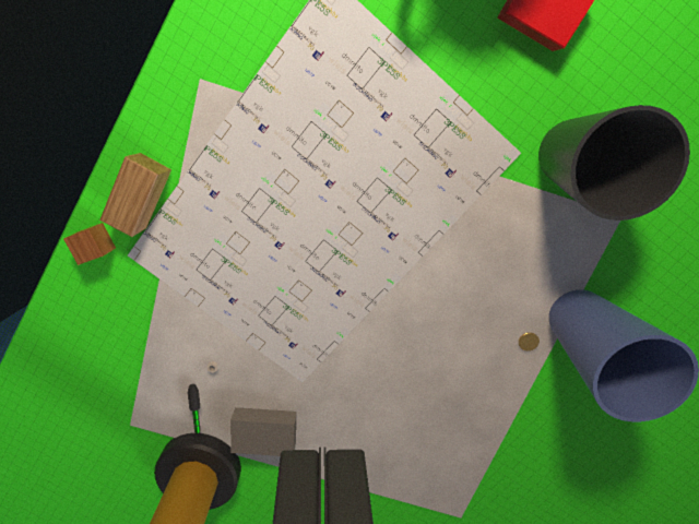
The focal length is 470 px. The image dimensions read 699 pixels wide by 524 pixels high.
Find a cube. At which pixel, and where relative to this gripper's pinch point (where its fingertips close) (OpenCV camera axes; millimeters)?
(90,243), offset (-220, -75, 263)

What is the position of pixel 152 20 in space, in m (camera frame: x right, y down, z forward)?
(-0.461, -0.565, 1.071)

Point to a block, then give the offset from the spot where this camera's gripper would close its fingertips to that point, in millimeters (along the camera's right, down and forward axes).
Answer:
(134, 193), offset (-171, -116, 243)

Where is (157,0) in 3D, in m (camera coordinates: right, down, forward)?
(-0.436, -0.594, 1.042)

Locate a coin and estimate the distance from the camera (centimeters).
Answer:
(529, 341), 45.5 centimeters

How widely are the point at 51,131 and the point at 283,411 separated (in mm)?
841

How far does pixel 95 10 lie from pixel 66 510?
0.837 meters

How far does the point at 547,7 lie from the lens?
34.5 cm

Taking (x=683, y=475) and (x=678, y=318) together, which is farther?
(x=683, y=475)

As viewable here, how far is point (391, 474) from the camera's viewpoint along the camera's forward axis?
511 mm

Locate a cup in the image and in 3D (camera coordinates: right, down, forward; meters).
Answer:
[617, 159], at (0.210, -0.080, 0.377)

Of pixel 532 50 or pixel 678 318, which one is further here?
pixel 678 318

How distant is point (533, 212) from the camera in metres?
0.416

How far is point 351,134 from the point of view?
0.394m

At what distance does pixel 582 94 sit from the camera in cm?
38.7

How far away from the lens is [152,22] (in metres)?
1.077

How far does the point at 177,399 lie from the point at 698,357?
0.517m

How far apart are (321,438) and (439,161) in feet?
1.012

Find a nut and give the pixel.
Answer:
(212, 369)

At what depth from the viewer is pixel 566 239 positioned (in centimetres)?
42.4

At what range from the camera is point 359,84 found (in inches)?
15.02
